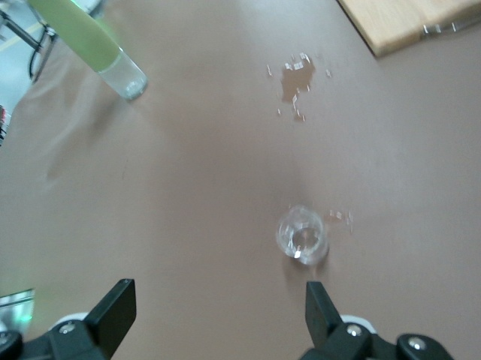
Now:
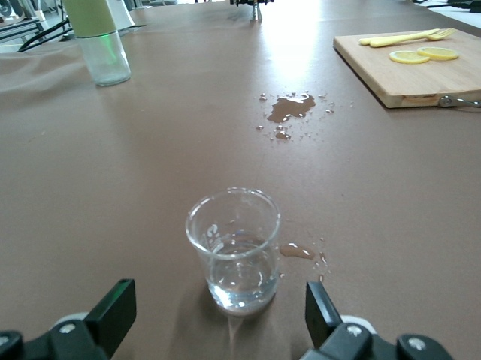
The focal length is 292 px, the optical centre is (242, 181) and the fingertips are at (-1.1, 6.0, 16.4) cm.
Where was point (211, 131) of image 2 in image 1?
[244, 128]
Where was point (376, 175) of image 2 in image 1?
[376, 139]
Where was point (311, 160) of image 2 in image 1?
[327, 136]
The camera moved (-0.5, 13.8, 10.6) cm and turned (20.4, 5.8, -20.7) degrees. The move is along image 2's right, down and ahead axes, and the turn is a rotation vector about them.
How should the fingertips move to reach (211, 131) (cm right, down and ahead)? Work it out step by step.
Match in image 1: (244, 128)
Lens distortion: small
With the camera's turn undone = (244, 128) rotated by (-20.4, -5.8, 20.7) degrees = (215, 230)
Parallax in y = 230 - 131 = 99 px
Pixels from centre = 230 - 181 = 49 px
Depth = (focal length * move down - pixels from centre * move ahead) / parallax = (292 * 13.8 - 49 * 10.6) / 99 = (4029.6 - 519.4) / 99 = 3510.2 / 99 = 35.5 cm
Right of the camera = (x - centre x) * depth / focal length = (211 - 242) * 35.5 / 292 = -3.8 cm
Down from the camera = (y - centre y) * depth / focal length = (131 - 181) * 35.5 / 292 = -6.1 cm
Offset = (right, down, depth) - fingertips = (-3.8, -6.1, 35.5) - (-1.1, 6.0, 16.4) = (-2.7, -12.1, 19.1) cm
Between the fingers? no
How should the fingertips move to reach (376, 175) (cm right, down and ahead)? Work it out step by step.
Match in image 1: (376, 139)
Lens distortion: small
With the camera's turn undone = (376, 139) rotated by (-20.4, -5.8, 20.7) degrees = (334, 287)
Parallax in y = 287 - 175 = 112 px
Pixels from centre = 287 - 181 = 106 px
Depth = (focal length * move down - pixels from centre * move ahead) / parallax = (292 * 13.8 - 106 * 10.6) / 112 = (4029.6 - 1123.6) / 112 = 2906 / 112 = 25.9 cm
Right of the camera = (x - centre x) * depth / focal length = (376 - 242) * 25.9 / 292 = 11.9 cm
Down from the camera = (y - centre y) * depth / focal length = (175 - 181) * 25.9 / 292 = -0.5 cm
Offset = (right, down, depth) - fingertips = (11.9, -0.5, 25.9) - (-1.1, 6.0, 16.4) = (13.0, -6.5, 9.5) cm
Between the fingers? no
